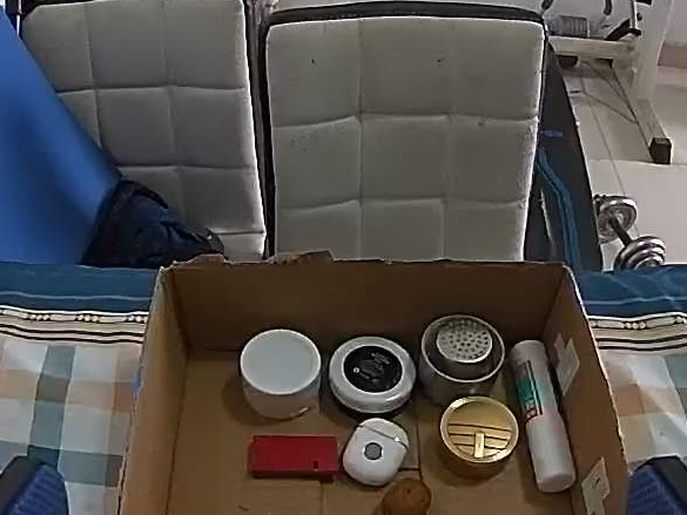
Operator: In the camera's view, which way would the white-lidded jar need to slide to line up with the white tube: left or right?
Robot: Right.
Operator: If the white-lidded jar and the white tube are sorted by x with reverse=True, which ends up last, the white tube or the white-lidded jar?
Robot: The white-lidded jar.
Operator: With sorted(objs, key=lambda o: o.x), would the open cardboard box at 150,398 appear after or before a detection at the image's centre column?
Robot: Before.
